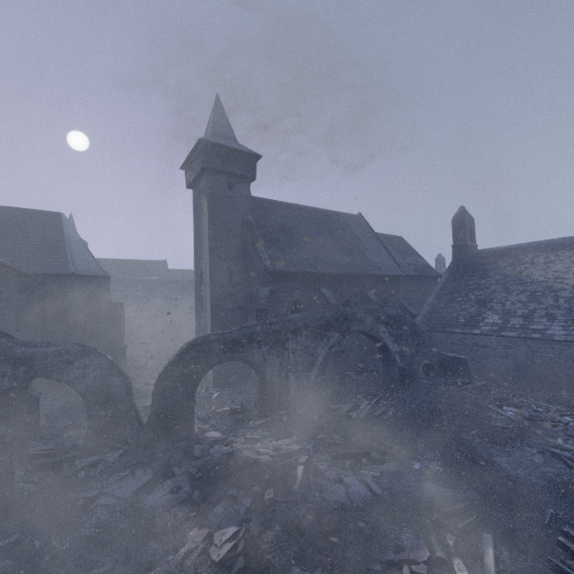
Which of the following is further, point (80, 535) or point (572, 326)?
point (572, 326)

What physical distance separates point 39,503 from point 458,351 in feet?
72.2

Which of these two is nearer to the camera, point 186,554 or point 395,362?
point 186,554

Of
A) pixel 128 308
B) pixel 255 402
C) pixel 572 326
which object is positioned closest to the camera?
pixel 255 402

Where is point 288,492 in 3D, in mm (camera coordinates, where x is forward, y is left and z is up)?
(7461, -35, -5351)

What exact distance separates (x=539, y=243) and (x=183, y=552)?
27.0 metres

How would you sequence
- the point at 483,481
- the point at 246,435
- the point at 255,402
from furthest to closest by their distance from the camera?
the point at 255,402
the point at 246,435
the point at 483,481

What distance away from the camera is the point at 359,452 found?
9.24m

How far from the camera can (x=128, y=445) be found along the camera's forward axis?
10.6m

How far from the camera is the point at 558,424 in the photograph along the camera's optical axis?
36.9 feet

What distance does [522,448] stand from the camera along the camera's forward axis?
980 cm

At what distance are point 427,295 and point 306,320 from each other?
18.0 meters

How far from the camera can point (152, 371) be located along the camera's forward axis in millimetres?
20875

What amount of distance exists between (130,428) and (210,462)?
432 centimetres

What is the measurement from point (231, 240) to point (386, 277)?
12.6 meters

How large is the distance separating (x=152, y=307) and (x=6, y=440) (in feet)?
100

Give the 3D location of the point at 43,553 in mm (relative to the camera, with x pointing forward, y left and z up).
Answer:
(6117, 5190, -5687)

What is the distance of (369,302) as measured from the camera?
2103 cm

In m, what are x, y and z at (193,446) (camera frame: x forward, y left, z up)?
(9.55, 3.12, -5.30)

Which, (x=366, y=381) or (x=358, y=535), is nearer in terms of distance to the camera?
(x=358, y=535)

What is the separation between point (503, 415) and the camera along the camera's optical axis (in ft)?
40.4

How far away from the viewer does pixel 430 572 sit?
5.10 m

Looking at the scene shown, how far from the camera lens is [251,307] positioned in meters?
18.3
